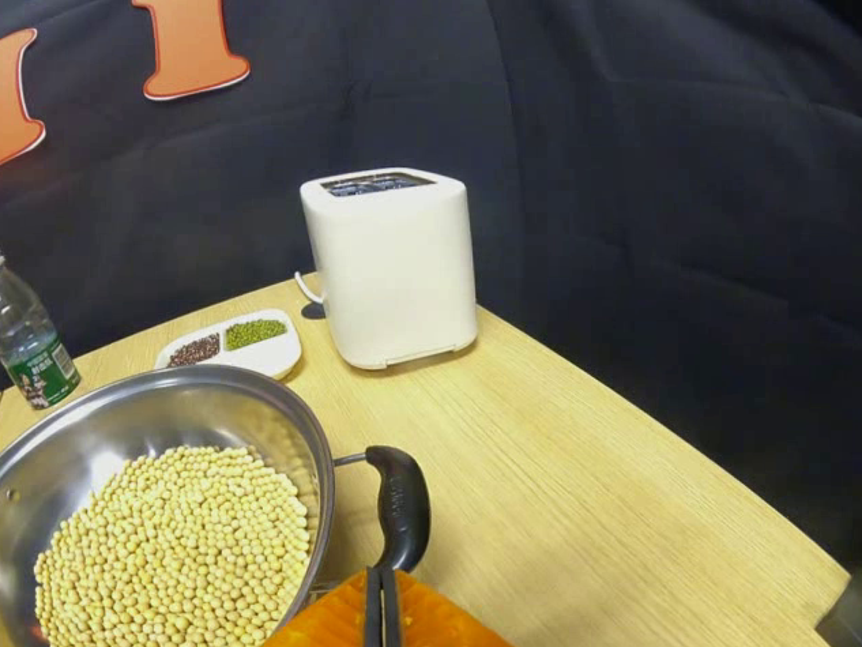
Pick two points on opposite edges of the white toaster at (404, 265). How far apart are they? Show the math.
Physical size ~ 11.7 cm
Opposite edges: (318, 277), (472, 257)
Apparent size = sqrt((472 - 318)**2 + (277 - 257)**2) = 155 px
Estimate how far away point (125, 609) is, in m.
0.17
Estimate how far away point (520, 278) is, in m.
0.82
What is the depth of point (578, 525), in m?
0.20
